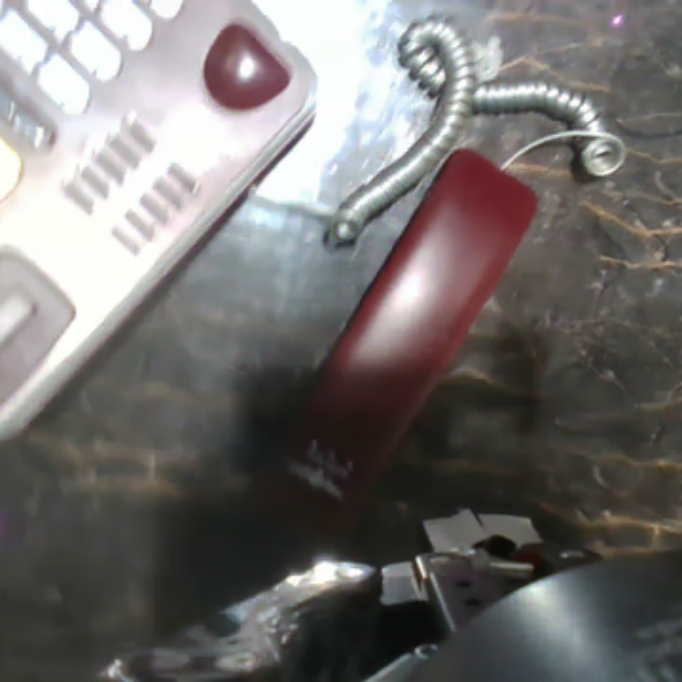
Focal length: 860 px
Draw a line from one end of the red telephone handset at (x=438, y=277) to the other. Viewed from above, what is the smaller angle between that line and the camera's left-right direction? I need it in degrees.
59
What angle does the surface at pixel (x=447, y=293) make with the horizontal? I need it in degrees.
5
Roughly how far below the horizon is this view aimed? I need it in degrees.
81
